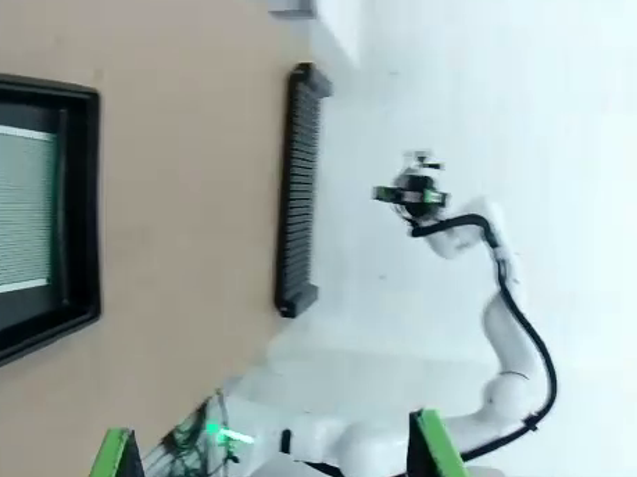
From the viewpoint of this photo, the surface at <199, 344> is 65 centimetres away.
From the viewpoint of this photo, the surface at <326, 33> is 127 centimetres away.
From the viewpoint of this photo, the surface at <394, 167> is 209 centimetres away.
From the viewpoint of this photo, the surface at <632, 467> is 176 centimetres away.
